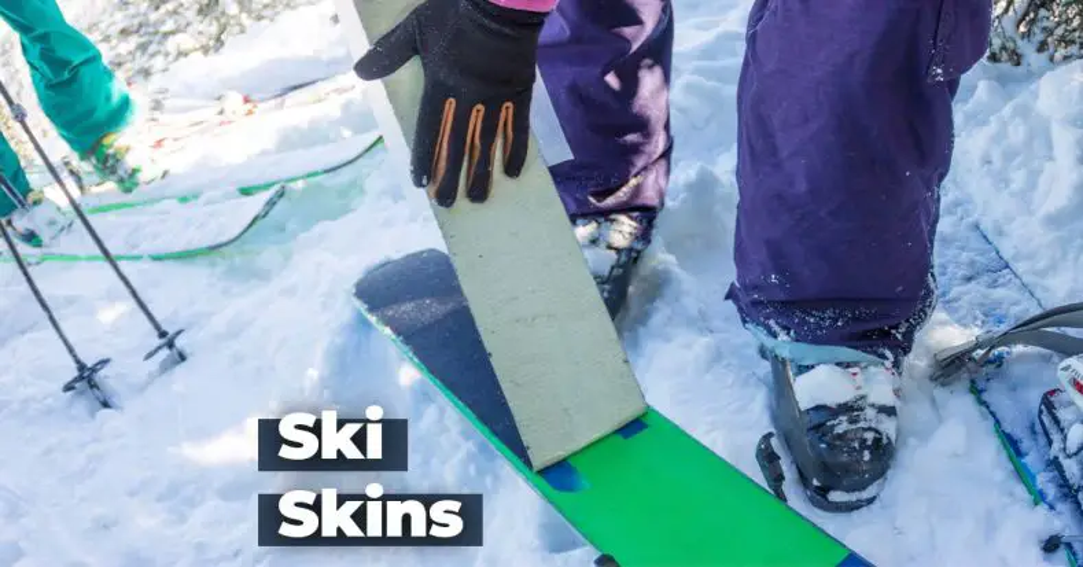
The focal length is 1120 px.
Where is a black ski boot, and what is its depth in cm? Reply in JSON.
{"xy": [836, 429], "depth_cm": 118.9}
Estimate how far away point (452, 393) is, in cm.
134.5
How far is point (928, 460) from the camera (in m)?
1.205
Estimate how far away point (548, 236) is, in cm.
125.0
